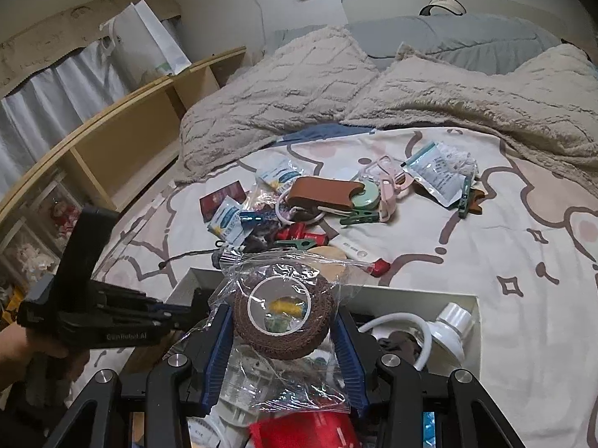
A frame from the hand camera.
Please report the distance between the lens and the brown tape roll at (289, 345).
99 millimetres

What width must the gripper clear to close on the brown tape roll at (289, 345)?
43 millimetres

